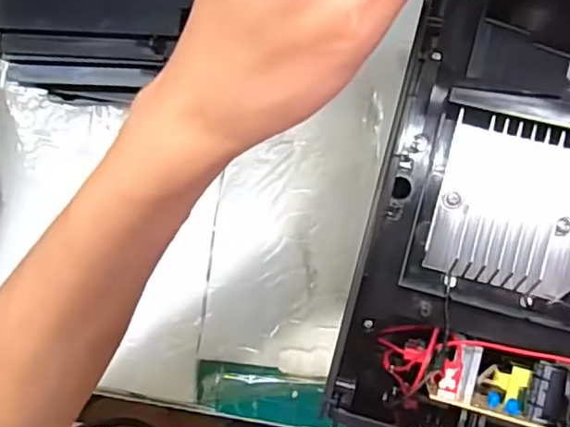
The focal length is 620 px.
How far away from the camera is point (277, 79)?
0.18 m

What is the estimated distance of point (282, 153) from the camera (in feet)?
1.32

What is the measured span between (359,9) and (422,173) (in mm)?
138

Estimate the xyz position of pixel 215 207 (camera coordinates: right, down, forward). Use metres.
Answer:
(-0.046, -0.005, 0.413)

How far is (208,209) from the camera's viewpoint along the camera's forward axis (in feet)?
1.35

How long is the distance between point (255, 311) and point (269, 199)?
0.246 ft

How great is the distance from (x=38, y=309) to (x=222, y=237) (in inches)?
7.04

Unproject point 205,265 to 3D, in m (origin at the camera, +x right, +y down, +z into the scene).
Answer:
(-0.053, 0.034, 0.415)

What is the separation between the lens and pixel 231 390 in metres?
0.41

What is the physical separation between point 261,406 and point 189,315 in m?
0.08

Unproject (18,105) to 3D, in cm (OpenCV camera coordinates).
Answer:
(-18.8, -7.7, 43.7)

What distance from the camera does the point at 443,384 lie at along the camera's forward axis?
0.29m

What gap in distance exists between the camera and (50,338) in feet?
0.83

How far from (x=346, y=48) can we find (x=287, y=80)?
0.065 ft

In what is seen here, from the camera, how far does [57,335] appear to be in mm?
254

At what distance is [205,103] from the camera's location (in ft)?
0.64

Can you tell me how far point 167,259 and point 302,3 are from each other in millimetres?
270

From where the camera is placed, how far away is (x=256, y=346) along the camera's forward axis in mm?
410
